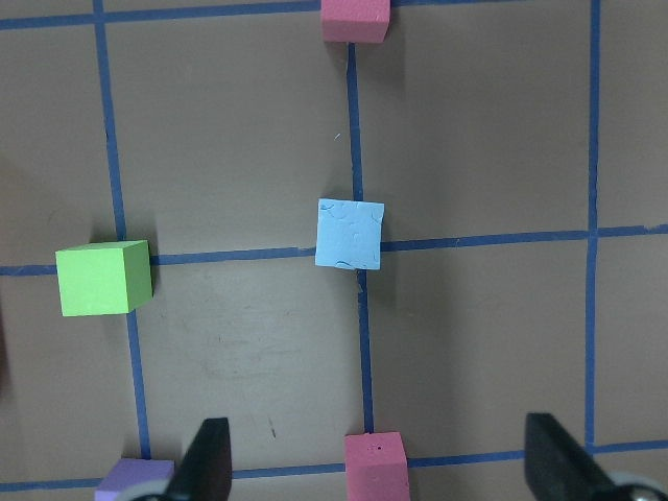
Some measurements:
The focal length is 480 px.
The spot at pixel [296, 317] or the spot at pixel [206, 475], which one's closer?

spot at pixel [206, 475]

Give the depth of the spot at pixel [2, 61] relative to the camera. Answer in meters. Just the number.

0.47

camera to the spot at pixel [305, 327] distance pls
Answer in meters. Just the number.

0.51

Could you estimate how far the spot at pixel [617, 183] is from the camera in meters? Just the number.

0.49

Could you estimate how far the spot at pixel [72, 445] is from the camera in meters? Just the number.

0.52

How far away does the spot at pixel [424, 17] sit from the point where this was shot in meters? Just the number.

0.47

